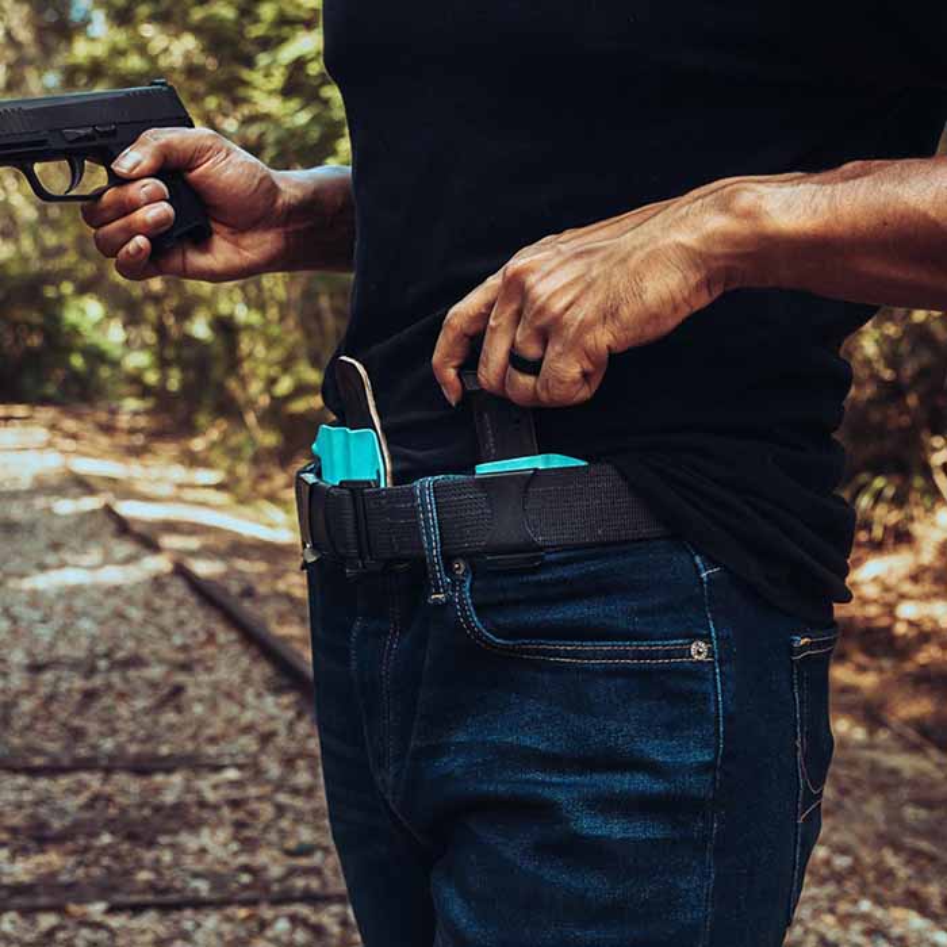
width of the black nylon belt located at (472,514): 4.1 centimetres.
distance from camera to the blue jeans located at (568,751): 107.0 centimetres.
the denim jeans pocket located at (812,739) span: 15.3 centimetres.
